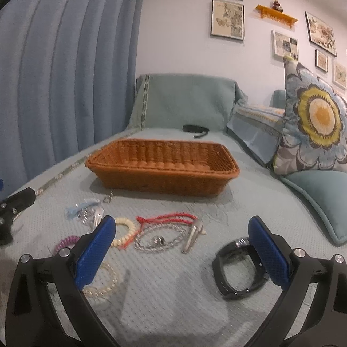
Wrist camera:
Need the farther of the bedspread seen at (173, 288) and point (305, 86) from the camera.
Point (305, 86).
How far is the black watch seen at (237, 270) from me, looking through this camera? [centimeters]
15.7 centimeters.
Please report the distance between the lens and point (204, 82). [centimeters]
109.1 centimeters.
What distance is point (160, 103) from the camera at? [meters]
1.149 meters.
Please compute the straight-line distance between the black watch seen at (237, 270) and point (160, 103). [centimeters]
118.9 centimeters.
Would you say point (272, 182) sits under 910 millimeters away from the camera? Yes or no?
Yes.
